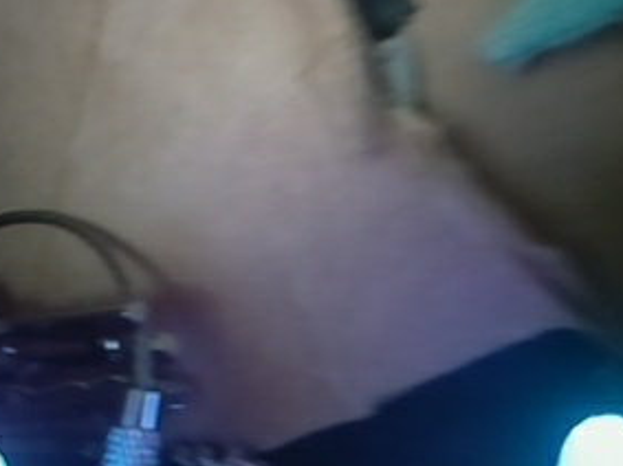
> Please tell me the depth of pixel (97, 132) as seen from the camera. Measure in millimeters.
Its depth is about 80 millimeters.
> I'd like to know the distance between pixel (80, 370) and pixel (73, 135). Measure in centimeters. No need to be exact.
Around 3 centimeters.
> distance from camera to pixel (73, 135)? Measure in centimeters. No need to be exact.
Its depth is about 8 centimeters.
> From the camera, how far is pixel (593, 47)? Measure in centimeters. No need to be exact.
Its depth is about 7 centimeters.
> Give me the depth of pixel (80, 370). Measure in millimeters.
Roughly 87 millimeters.
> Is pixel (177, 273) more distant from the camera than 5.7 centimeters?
Yes
